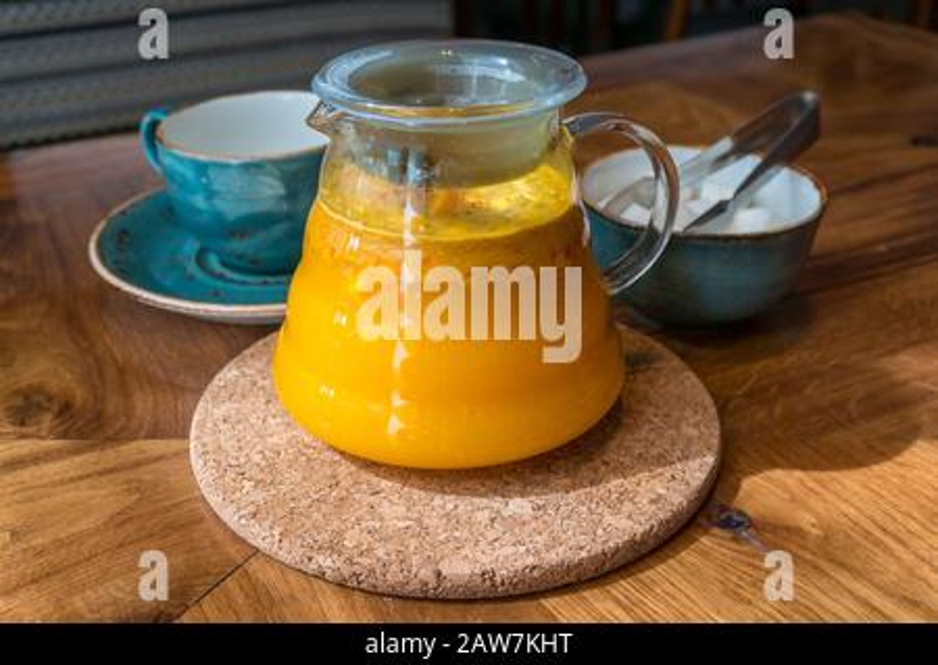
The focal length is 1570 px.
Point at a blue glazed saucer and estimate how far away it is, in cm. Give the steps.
Position in the image: (178, 267)
Endpoints: (96, 228), (282, 317)
Apparent size = sqrt((282 - 96)^2 + (317 - 228)^2) = 206 px
Real size ≈ 8.8 cm
Distance = focal length * real size / apparent size = 1570 * 8.8 / 206 = 67.1 cm
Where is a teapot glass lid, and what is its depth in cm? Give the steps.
Position in the image: (449, 82)
Endpoints: (313, 84), (584, 78)
Apparent size = sqrt((584 - 313)^2 + (84 - 78)^2) = 271 px
Real size ≈ 9.3 cm
Distance = focal length * real size / apparent size = 1570 * 9.3 / 271 = 53.9 cm
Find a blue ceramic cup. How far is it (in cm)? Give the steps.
Position in the image: (240, 174)
Endpoints: (201, 103), (292, 269)
Apparent size = sqrt((292 - 201)^2 + (269 - 103)^2) = 189 px
Real size ≈ 8.0 cm
Distance = focal length * real size / apparent size = 1570 * 8.0 / 189 = 66.5 cm
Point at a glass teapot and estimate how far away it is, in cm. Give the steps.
Position in the image: (457, 261)
Endpoints: (436, 465), (474, 40)
Apparent size = sqrt((474 - 436)^2 + (465 - 40)^2) = 427 px
Real size ≈ 14.2 cm
Distance = focal length * real size / apparent size = 1570 * 14.2 / 427 = 52.2 cm
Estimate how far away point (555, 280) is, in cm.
52.8
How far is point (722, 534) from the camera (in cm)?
52.2
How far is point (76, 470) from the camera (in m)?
0.555
